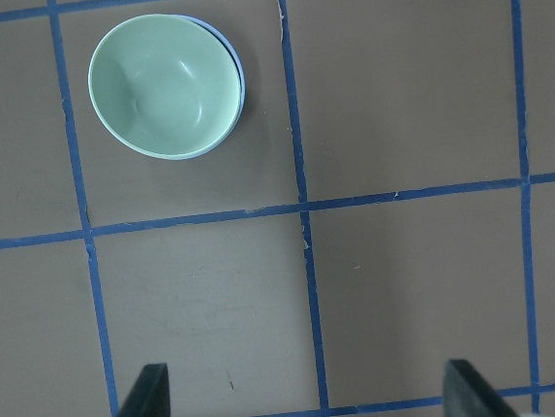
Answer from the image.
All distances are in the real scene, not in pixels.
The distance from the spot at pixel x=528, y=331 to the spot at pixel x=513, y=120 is 23.4 centimeters.
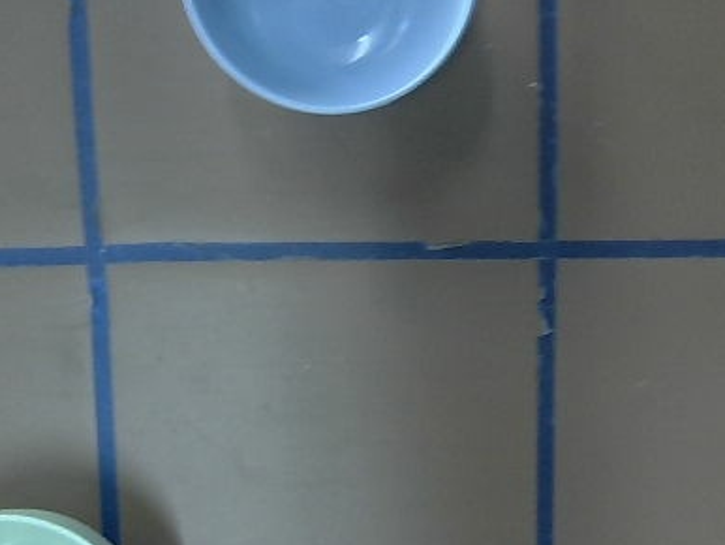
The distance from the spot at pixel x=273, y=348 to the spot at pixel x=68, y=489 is 13.9 centimeters.
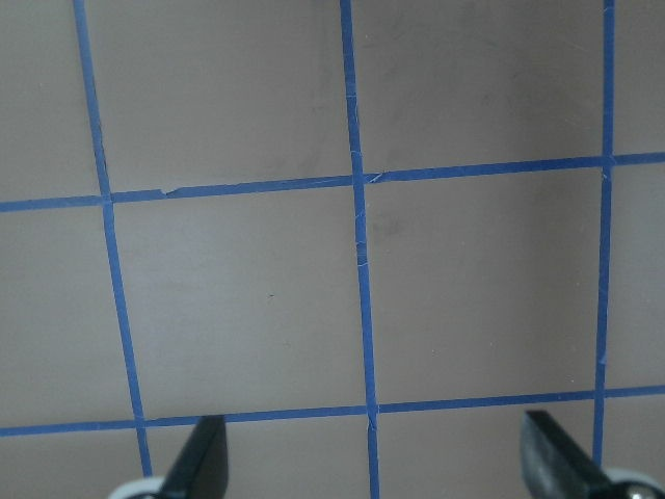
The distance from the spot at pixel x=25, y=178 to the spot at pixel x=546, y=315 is 53.2 centimeters.
